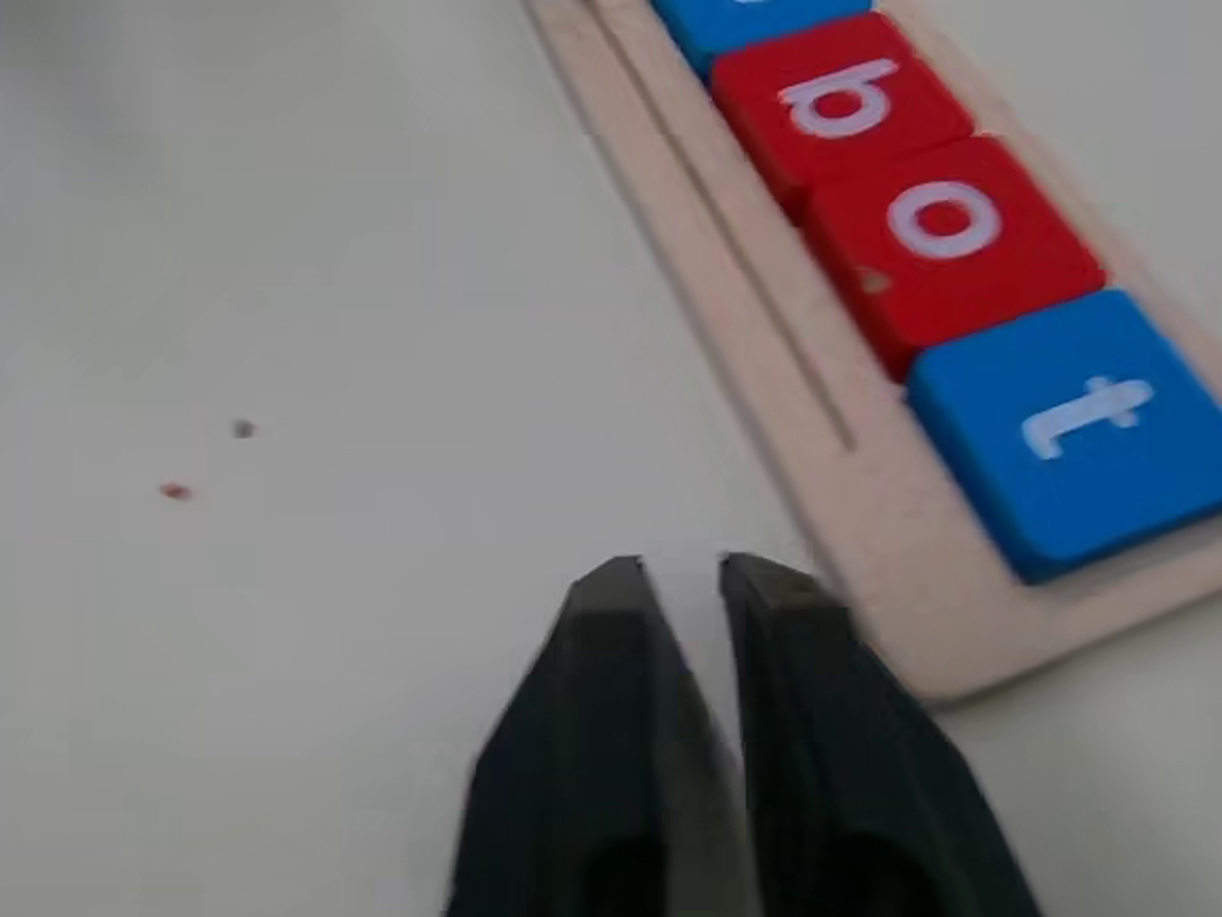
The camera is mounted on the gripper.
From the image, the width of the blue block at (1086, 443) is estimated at 3.4 cm.
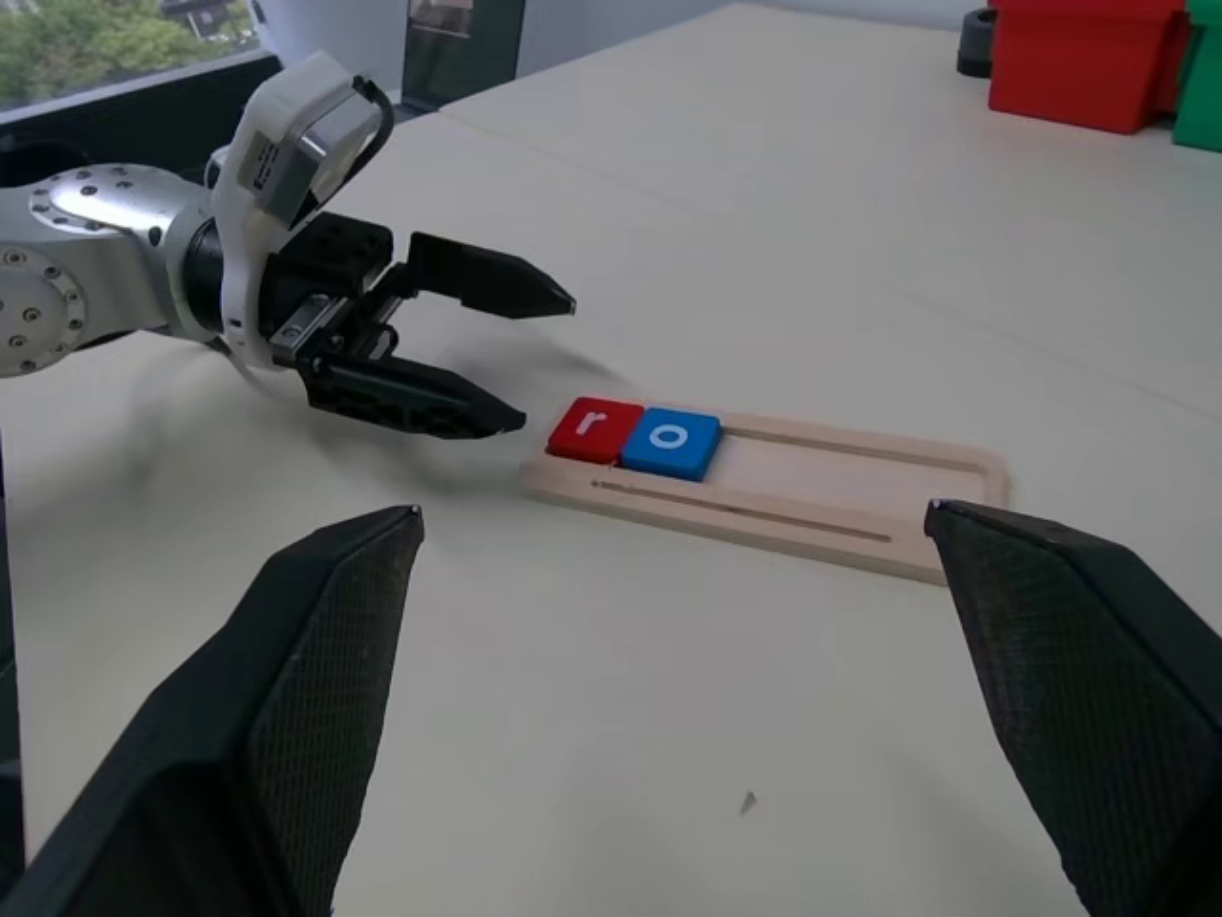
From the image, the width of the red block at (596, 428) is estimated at 2.9 cm.
